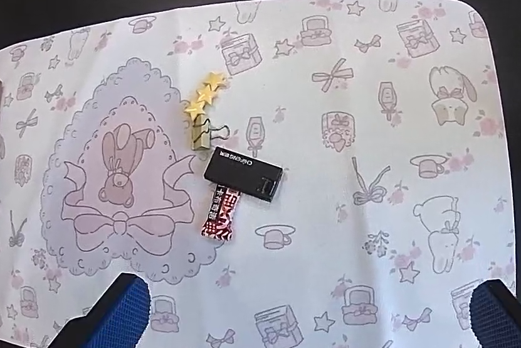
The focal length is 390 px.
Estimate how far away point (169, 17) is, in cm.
39.9
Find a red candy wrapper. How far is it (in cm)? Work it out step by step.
Location: (225, 198)
Opposite edges: (214, 237), (231, 188)
Apparent size = √((231 - 214)² + (237 - 188)²) = 52 px
Physical size ≈ 4.8 cm
Distance = focal length × physical size / apparent size = 390 × 4.8 / 52 = 36.0 cm
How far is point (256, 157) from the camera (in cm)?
36.5
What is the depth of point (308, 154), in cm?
36.4
